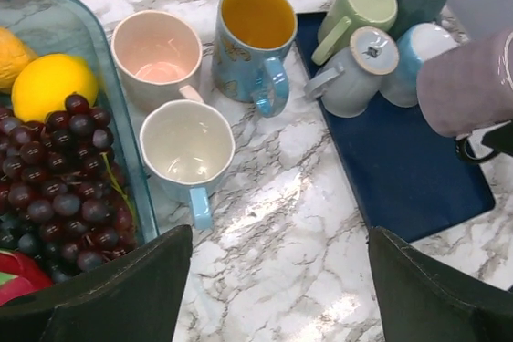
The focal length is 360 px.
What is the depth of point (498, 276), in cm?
51.2
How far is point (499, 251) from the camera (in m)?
0.523
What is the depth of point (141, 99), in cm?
38.4
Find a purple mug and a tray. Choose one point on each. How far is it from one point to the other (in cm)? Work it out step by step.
Purple mug: at (484, 84), depth ≈ 31.6 cm
Tray: at (414, 190), depth ≈ 50.6 cm
Difference across the image ≈ 9.5 cm
Depth difference = 50.6 − 31.6 = 19.0 cm
Distance = √(difference across the image² + depth difference²) = √(9.5² + 19.0²) = 21.2 cm
